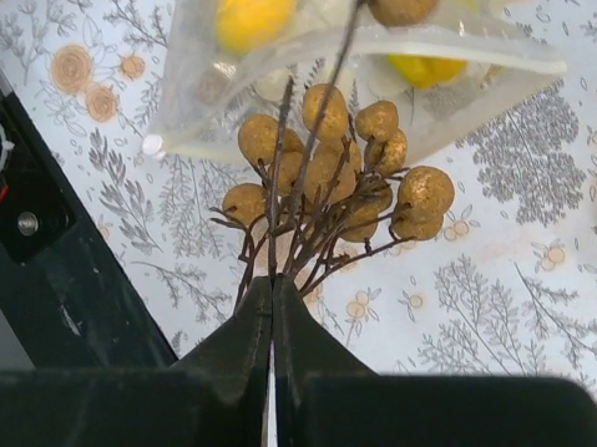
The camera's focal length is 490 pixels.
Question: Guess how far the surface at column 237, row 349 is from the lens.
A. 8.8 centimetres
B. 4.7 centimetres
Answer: A. 8.8 centimetres

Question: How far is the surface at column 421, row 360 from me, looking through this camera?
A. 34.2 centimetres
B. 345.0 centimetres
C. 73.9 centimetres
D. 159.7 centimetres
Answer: A. 34.2 centimetres

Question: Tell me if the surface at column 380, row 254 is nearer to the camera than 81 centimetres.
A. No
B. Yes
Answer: B. Yes

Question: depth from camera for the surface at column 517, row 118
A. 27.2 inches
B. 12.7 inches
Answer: B. 12.7 inches

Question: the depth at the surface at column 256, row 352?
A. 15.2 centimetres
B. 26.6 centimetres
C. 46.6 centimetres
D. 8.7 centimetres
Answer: D. 8.7 centimetres

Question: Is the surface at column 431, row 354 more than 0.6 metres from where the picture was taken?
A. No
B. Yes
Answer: A. No

